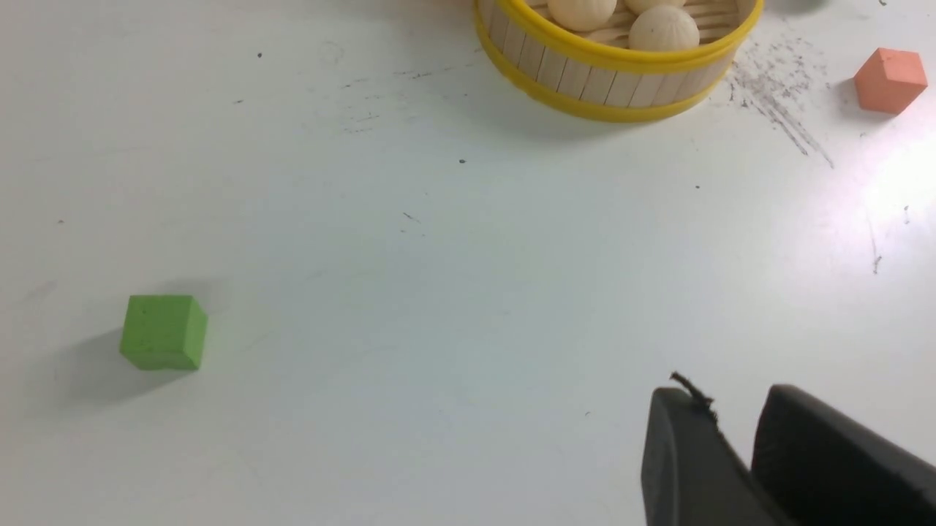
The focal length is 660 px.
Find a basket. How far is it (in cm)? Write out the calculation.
Position in the image: (602, 81)
Edges: (492, 61), (731, 61)
Span in pixels = 731 − 492 = 239 px
Actual span ≈ 18.1 cm
Distance = focal length × actual span ÷ span in pixels = 660 × 18.1 ÷ 239 = 50.0 cm
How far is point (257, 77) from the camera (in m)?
0.505
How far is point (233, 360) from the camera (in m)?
0.405
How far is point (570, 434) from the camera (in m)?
0.401
